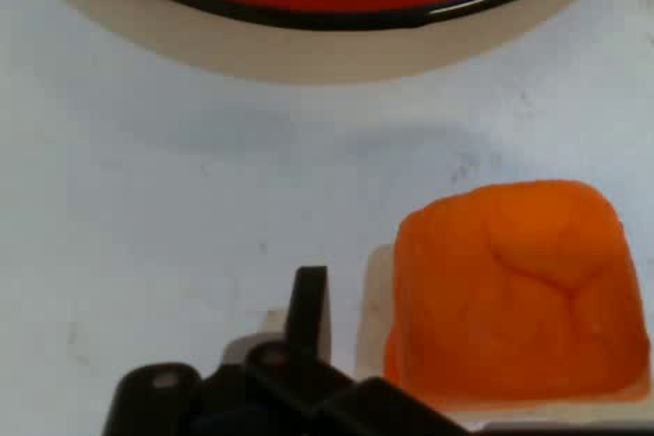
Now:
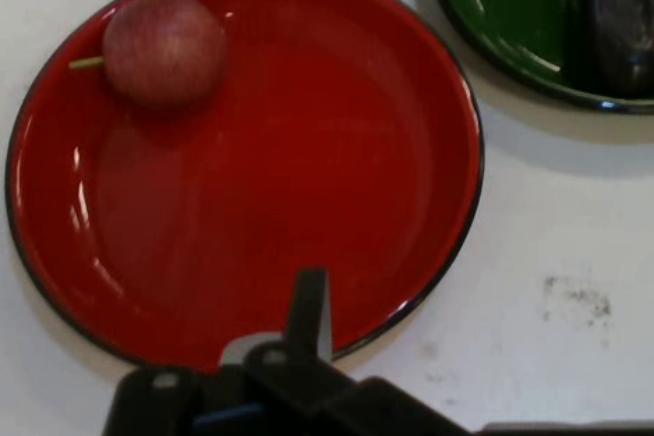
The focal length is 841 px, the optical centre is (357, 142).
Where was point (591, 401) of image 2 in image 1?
out of view
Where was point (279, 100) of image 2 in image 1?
out of view
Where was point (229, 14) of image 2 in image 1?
out of view
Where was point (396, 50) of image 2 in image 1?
out of view
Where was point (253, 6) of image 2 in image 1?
out of view
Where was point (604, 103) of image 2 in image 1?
out of view
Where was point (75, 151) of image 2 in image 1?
out of view
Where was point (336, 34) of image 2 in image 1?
out of view
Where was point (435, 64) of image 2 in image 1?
out of view
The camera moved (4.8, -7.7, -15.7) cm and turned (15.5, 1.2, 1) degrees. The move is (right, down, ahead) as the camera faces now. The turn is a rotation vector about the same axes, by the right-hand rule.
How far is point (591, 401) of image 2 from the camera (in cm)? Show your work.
In image 1: out of view, so can't triangulate
Depth ~ 40.6 cm
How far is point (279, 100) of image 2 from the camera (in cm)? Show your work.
In image 1: out of view, so can't triangulate
Depth ~ 49.0 cm
